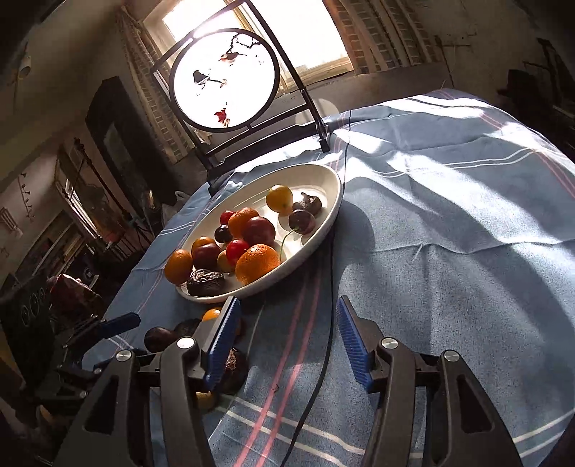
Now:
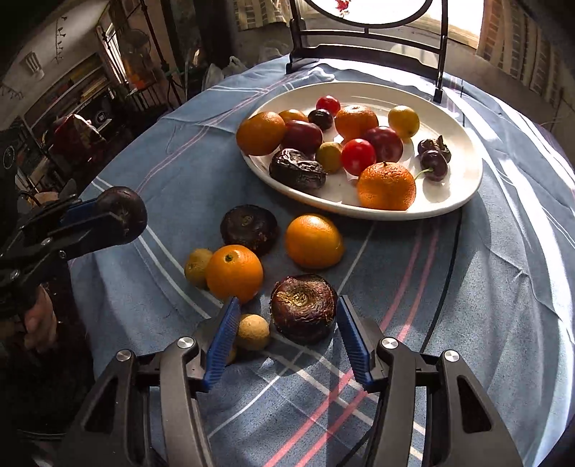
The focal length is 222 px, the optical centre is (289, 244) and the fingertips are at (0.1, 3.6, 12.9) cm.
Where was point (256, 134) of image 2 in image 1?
[172, 269]
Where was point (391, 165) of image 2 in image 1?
[250, 249]
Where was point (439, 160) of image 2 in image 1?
[299, 216]
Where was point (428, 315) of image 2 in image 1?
[321, 346]
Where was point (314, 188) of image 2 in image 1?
[215, 290]
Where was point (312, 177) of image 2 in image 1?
[210, 283]
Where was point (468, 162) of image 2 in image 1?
[333, 195]
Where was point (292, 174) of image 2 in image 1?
[197, 288]
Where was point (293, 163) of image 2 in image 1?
[195, 280]
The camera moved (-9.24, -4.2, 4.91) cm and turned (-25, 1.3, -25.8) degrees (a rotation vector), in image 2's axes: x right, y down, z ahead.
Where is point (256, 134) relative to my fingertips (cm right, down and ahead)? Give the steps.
In image 1: (172, 269)
Lens distortion: too large to triangulate
Depth ≈ 16.0 cm
Right of the camera ≈ -2.6 cm
Down from the camera ≈ -8.8 cm
From the fingertips = (right, down, depth) − fingertips = (-2.6, -8.8, 16.0) − (0.1, 3.6, 12.9) = (-2.7, -12.4, 3.1) cm
Between the fingers? no
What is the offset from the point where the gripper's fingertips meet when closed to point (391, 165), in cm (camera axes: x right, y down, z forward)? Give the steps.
In image 1: (250, 249)
Lens distortion: too large to triangulate
Depth ≈ 13.6 cm
Right of the camera ≈ 7.2 cm
Down from the camera ≈ -5.6 cm
From the fingertips = (right, down, depth) − fingertips = (7.2, -5.6, 13.6) − (0.1, 3.6, 12.9) = (7.1, -9.2, 0.7) cm
Between the fingers? no
